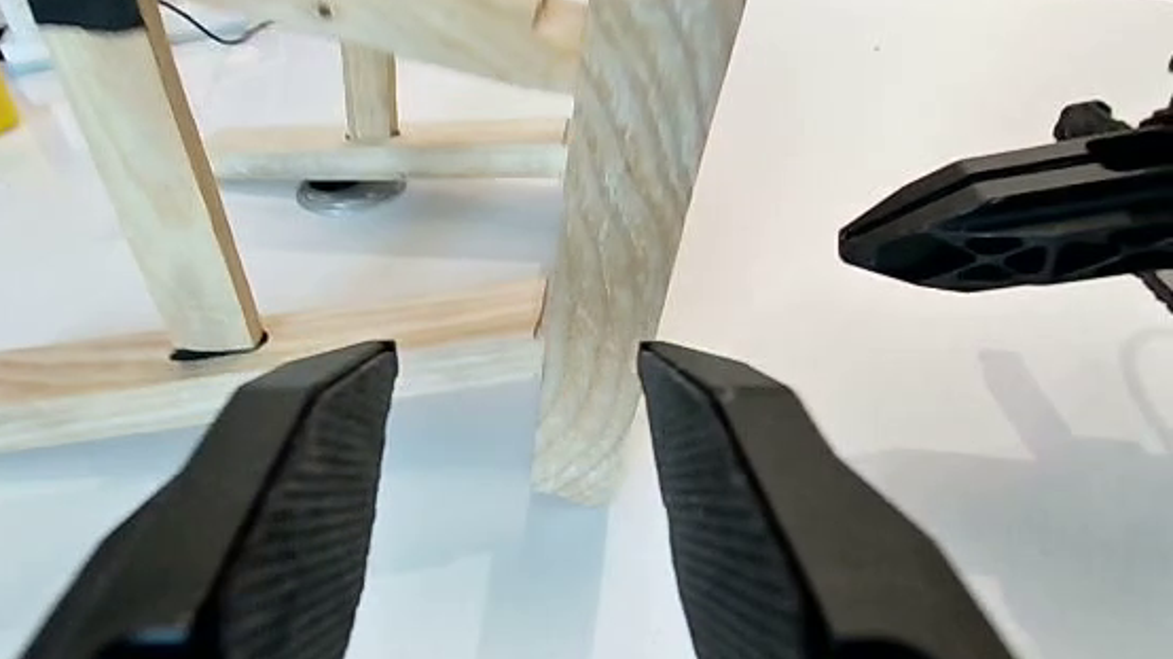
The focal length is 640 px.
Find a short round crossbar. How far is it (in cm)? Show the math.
Position in the image: (147, 166)
Opposite edges: (99, 174), (197, 134)
Size in pixels = √((197 − 99)² + (174 − 134)²) = 106 px
True size ≈ 2.8 cm
Depth = focal length × true size / size in pixels = 640 × 2.8 / 106 = 16.9 cm
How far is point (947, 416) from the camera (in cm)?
20.9
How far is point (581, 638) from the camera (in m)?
0.161
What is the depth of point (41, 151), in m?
0.445
